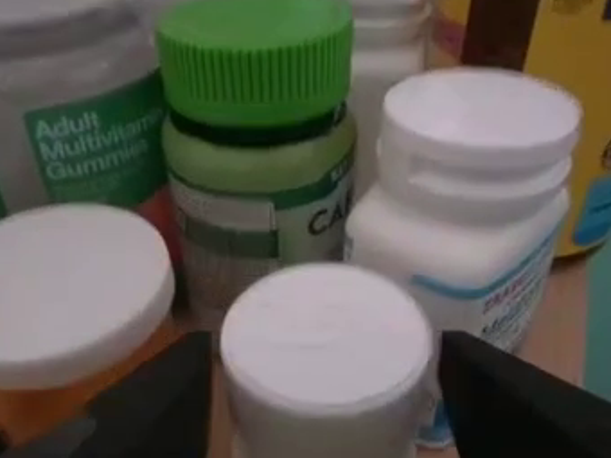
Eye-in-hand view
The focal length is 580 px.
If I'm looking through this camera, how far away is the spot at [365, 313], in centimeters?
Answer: 9.5 centimeters.
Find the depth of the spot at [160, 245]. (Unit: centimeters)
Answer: 11.4 centimeters.
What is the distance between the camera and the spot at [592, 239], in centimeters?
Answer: 19.5 centimeters.
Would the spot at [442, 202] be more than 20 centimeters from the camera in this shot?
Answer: No.
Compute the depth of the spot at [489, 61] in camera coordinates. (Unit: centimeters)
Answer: 17.0 centimeters.
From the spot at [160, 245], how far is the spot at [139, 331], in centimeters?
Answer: 2.0 centimeters.
